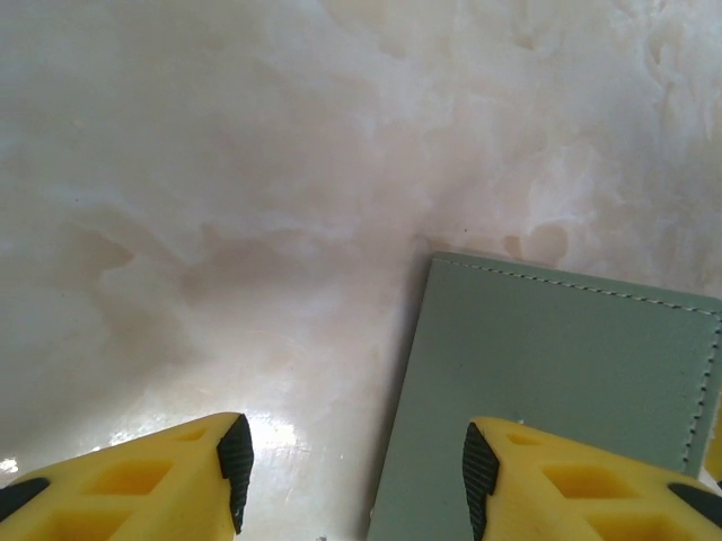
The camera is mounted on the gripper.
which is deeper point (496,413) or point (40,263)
point (496,413)
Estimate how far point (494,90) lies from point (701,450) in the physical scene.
about 11.5 cm
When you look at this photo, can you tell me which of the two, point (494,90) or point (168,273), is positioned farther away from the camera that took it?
point (494,90)
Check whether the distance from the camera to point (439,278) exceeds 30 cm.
no
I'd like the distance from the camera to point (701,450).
about 8.7 cm
